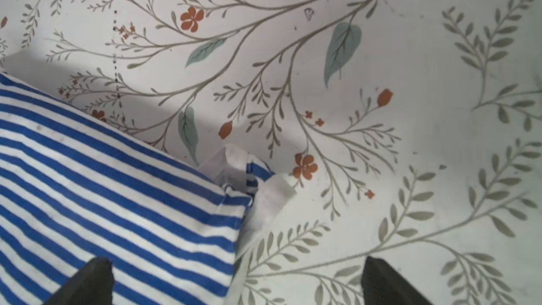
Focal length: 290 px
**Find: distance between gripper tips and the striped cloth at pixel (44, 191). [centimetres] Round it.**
13

